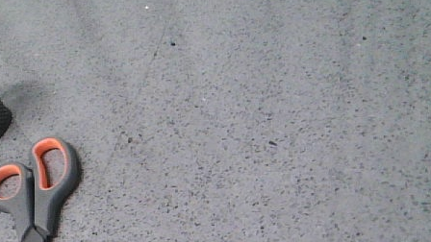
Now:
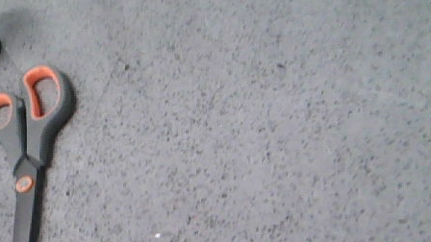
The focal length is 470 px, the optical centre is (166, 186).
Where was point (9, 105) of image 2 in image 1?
[18, 174]
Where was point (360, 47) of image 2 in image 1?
[345, 127]
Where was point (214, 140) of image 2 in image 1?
[211, 213]
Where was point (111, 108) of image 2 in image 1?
[114, 179]
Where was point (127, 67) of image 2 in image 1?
[130, 140]
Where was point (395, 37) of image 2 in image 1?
[377, 119]
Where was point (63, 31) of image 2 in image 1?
[70, 104]
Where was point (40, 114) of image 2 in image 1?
[48, 185]
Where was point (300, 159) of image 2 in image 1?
[292, 234]
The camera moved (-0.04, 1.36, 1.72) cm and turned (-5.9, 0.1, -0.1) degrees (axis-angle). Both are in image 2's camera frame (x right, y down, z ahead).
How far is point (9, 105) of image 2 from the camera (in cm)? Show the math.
Same point in image 1: (18, 174)
Lens distortion: small
With the camera's turn undone = (18, 174) rotated by (5.9, -0.1, 0.1) degrees = (16, 125)
Parallax in y = 125 - 105 = 20 px
Pixels from centre = 125 - 186 = -61 px
Depth = (focal length × move down - pixels from centre × move ahead) / parallax = (470 × 1.36 - (-61) × 1.72) / 20 = (639.2 - (-104.92)) / 20 = 744.12 / 20 = 37.2 cm
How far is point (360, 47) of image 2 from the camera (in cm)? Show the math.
Same point in image 1: (345, 127)
Lens distortion: small
With the camera's turn undone = (345, 127) rotated by (5.9, -0.1, 0.1) degrees = (348, 77)
Parallax in y = 77 - 47 = 30 px
Pixels from centre = 77 - 186 = -109 px
Depth = (focal length × move down - pixels from centre × move ahead) / parallax = (470 × 1.36 - (-109) × 1.72) / 30 = (639.2 - (-187.48)) / 30 = 826.68 / 30 = 27.6 cm
